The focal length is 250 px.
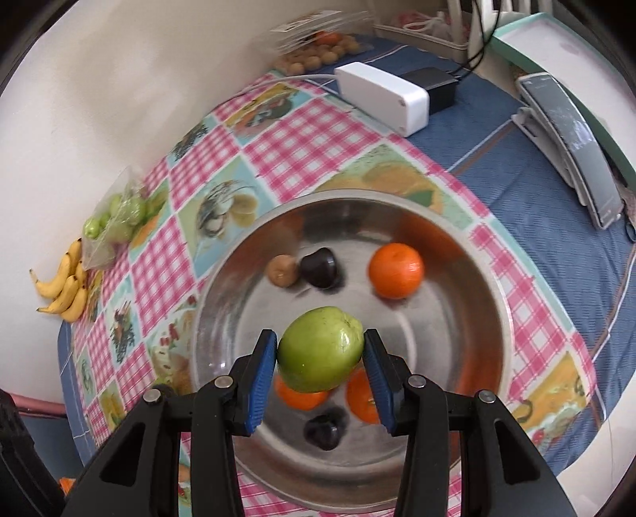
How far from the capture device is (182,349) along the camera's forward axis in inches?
8.82

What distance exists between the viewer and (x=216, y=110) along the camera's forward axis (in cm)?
34.3

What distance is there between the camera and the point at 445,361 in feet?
0.470

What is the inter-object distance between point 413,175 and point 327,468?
0.251 metres

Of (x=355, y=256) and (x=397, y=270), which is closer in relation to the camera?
(x=397, y=270)

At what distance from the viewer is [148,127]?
0.309 metres

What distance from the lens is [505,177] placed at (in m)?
0.158

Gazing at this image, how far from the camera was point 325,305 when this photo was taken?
0.609ft

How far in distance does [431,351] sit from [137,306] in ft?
1.158

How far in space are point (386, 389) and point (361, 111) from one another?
0.893ft

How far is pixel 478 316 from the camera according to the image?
129 millimetres

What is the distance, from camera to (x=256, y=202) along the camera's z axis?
0.239 metres

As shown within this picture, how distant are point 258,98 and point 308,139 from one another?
0.564 ft

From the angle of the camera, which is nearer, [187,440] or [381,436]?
[381,436]

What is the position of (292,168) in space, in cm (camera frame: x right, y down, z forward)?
(-2.5, -10.9, 23.5)

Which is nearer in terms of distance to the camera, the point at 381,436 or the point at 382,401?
the point at 382,401

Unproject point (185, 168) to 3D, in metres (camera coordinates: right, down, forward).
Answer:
(-0.205, -0.165, 0.317)

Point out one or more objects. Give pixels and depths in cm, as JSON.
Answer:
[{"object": "bowl", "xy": [493, 286], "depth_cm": 11.7}, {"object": "guava", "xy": [320, 349], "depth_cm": 10.0}]
